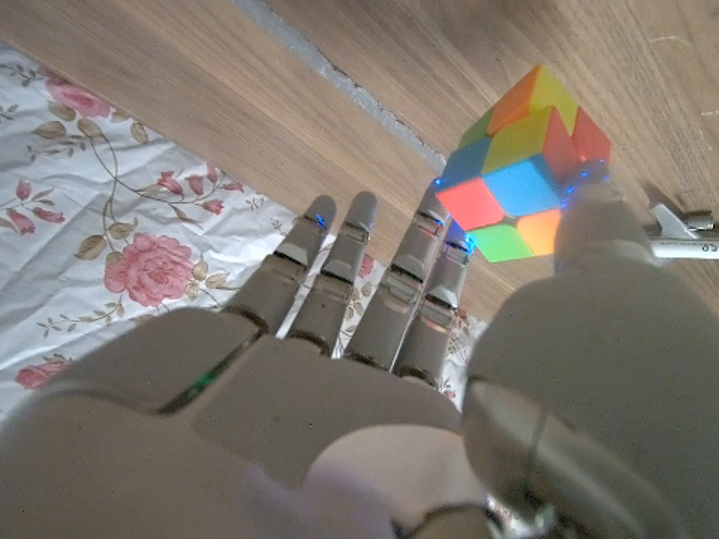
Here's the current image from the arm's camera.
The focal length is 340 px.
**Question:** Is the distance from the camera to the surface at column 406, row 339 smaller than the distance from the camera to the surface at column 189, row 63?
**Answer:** yes

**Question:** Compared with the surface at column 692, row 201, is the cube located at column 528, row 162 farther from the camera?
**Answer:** no

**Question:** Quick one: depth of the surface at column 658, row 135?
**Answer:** 199 mm

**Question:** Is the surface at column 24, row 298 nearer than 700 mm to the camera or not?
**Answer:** yes

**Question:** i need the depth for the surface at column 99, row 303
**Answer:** 391 mm

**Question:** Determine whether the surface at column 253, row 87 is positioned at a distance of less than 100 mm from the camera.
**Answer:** no

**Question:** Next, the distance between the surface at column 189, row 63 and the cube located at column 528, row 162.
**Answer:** 304 mm

